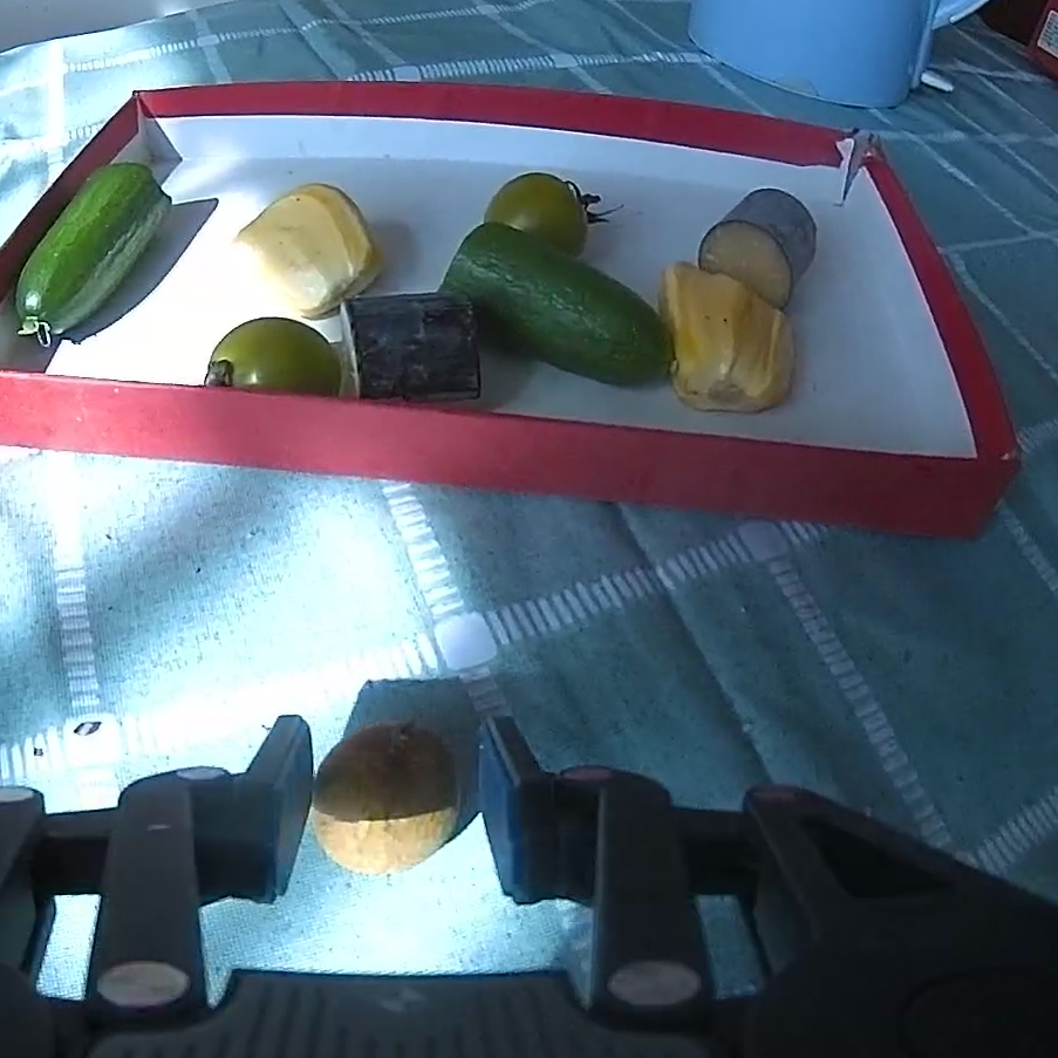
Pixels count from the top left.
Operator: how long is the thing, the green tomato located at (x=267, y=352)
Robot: 33 millimeters
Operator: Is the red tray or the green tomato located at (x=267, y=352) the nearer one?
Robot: The green tomato
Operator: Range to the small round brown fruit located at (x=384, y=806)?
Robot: 139 millimeters
